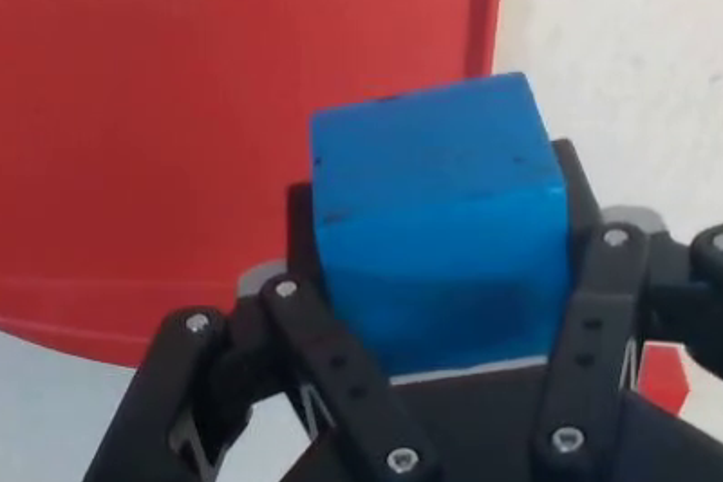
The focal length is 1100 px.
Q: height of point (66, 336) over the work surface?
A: Its height is 2.7 cm.
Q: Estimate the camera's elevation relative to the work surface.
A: The camera is at 43.5 cm.
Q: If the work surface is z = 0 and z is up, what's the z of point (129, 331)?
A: It's 2.4 cm up.
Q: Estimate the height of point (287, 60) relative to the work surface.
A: Its height is 0.0 cm.
